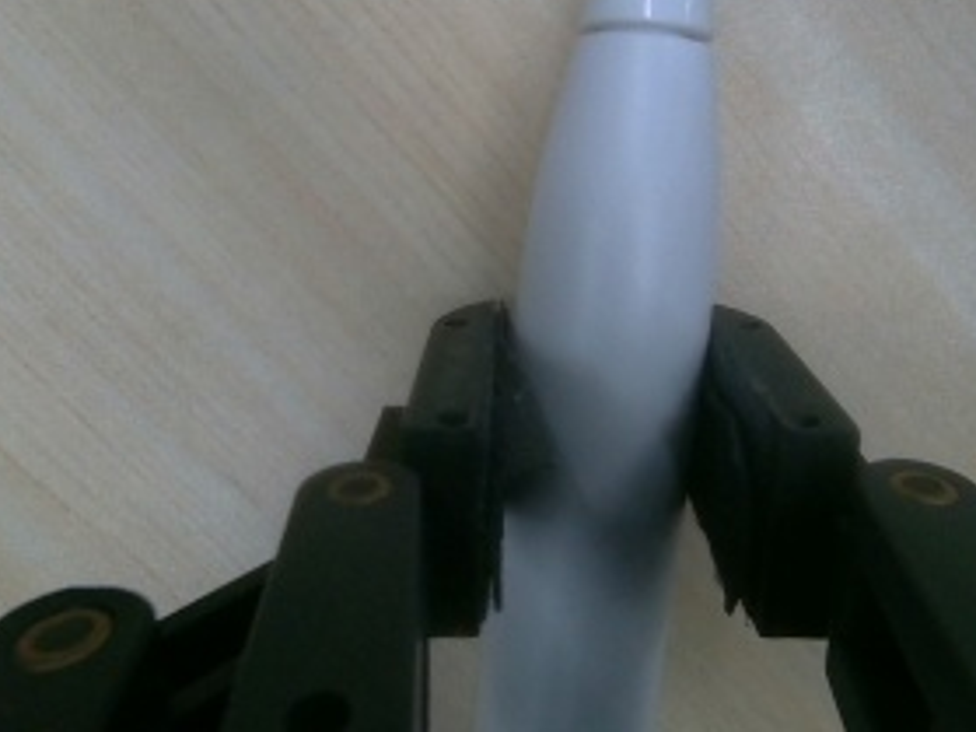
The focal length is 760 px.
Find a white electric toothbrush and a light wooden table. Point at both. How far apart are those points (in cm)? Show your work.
White electric toothbrush: at (620, 295), depth ~ 8.2 cm
Light wooden table: at (99, 155), depth ~ 10.7 cm
Gap across the image ~ 7.3 cm
Depth gap = 10.7 - 8.2 = 2.5 cm
Total distance = sqrt(gap across the image**2 + depth gap**2) = sqrt(7.3**2 + 2.5**2) = 7.7 cm
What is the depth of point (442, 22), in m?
0.103
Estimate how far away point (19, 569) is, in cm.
12.1
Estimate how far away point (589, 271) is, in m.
0.082
